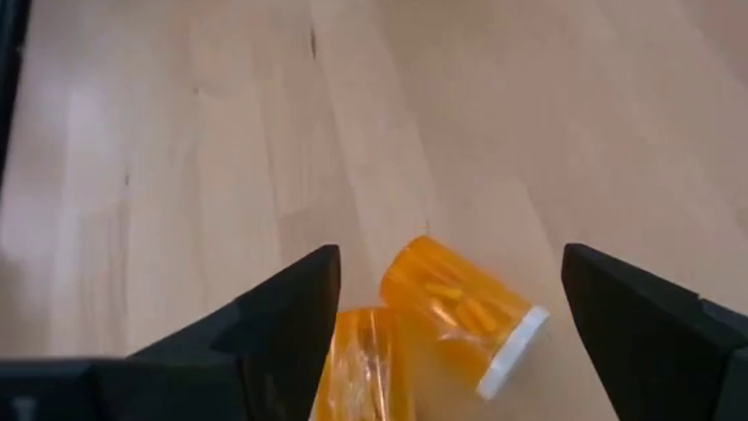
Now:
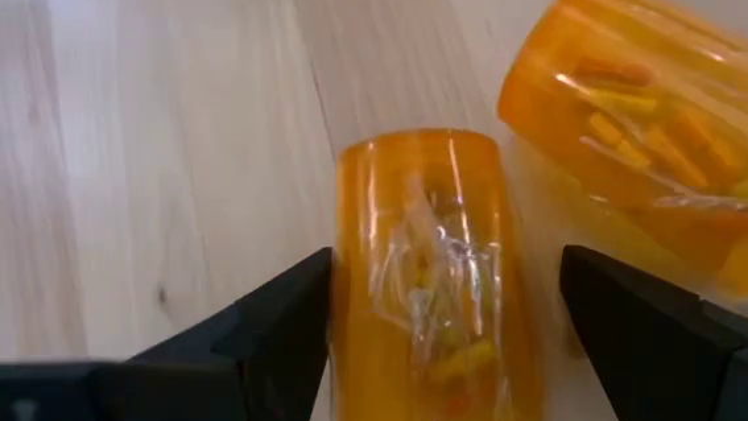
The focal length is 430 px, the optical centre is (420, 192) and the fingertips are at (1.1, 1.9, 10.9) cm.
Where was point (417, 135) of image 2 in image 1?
[357, 310]
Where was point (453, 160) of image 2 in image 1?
[372, 322]
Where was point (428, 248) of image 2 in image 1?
[355, 366]
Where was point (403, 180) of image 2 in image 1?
[348, 331]
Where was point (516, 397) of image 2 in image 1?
out of view
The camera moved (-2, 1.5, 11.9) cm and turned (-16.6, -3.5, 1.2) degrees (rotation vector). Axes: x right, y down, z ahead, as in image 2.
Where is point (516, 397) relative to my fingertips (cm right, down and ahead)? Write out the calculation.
Match in image 1: out of view, so can't triangulate
Estimated depth ~ 9.4 cm
Right of the camera = (x - centre x) * depth / focal length = (516 - 420) * 9.4 / 430 = 2.1 cm
Down from the camera = (y - centre y) * depth / focal length = (397 - 192) * 9.4 / 430 = 4.5 cm
Offset = (right, down, depth) - fingertips = (2.1, 4.5, 9.4) - (1.1, 1.9, 10.9) = (1.0, 2.6, -1.5) cm
Between the fingers? no
